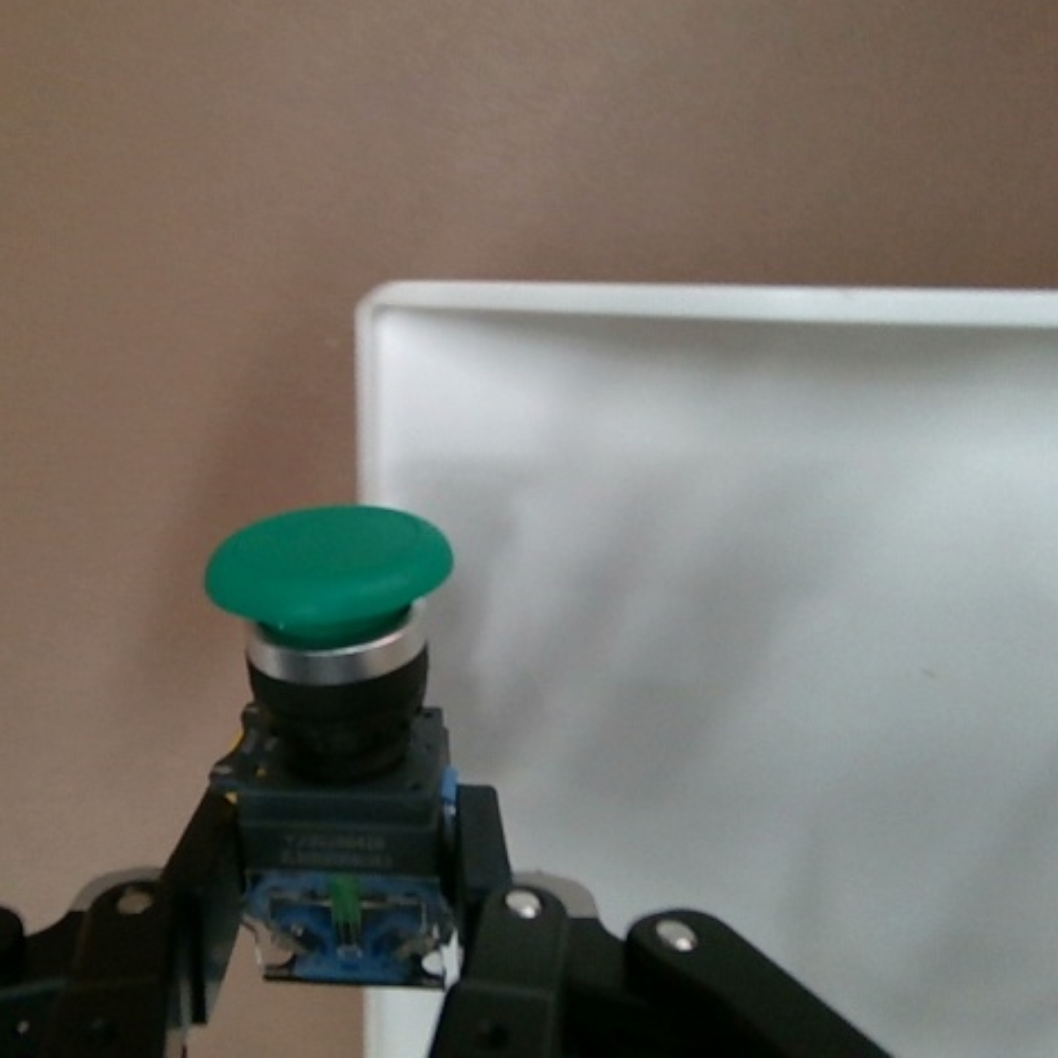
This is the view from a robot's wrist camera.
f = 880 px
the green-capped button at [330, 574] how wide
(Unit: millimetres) 37 millimetres
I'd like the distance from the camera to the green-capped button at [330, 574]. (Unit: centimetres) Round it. 13 centimetres
